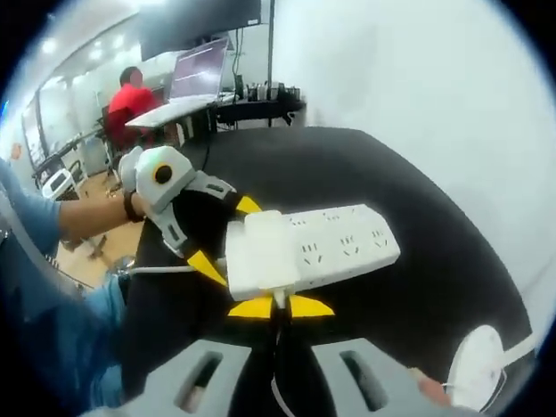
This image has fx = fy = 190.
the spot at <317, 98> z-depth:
1.01 m
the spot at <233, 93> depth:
1.25 m
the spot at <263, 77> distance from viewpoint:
2.07 m
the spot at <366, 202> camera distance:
0.31 m
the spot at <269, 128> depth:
0.61 m
